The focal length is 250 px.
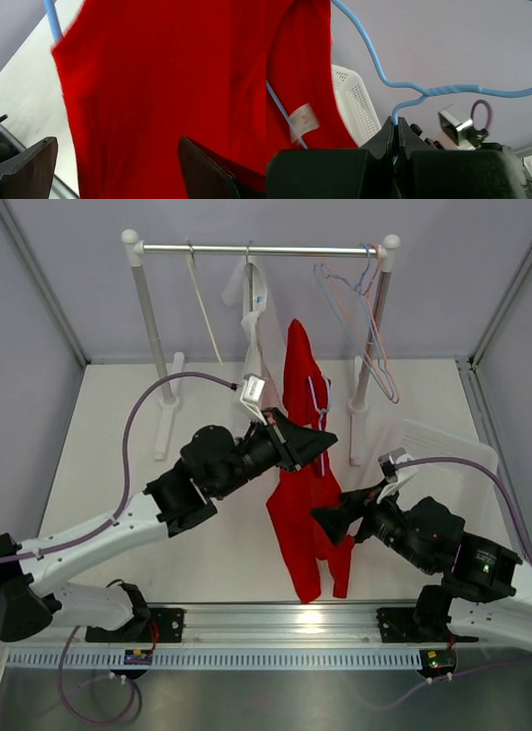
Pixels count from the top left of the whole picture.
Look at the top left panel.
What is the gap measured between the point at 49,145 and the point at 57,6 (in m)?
0.72

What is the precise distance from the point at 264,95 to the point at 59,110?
0.40m

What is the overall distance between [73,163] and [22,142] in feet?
0.52

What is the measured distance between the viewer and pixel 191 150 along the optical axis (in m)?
0.13

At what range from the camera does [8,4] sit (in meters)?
0.71

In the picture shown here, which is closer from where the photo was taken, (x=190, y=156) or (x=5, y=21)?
(x=190, y=156)

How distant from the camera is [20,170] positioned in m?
0.09

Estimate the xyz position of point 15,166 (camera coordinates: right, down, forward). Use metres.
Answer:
(-0.046, 0.026, 0.095)

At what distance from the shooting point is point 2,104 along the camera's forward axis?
0.65 m

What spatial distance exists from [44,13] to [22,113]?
374 millimetres

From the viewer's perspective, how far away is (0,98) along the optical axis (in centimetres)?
66.3

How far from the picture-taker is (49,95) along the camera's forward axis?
589 mm

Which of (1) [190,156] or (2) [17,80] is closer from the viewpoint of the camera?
(1) [190,156]

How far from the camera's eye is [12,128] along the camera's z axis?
58.8 centimetres

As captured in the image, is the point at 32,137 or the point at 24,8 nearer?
the point at 32,137

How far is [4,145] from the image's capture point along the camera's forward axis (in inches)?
20.21

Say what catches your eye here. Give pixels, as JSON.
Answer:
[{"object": "red cloth", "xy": [188, 82]}]

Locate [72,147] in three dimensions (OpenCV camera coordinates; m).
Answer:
(-0.119, 0.095, 0.492)
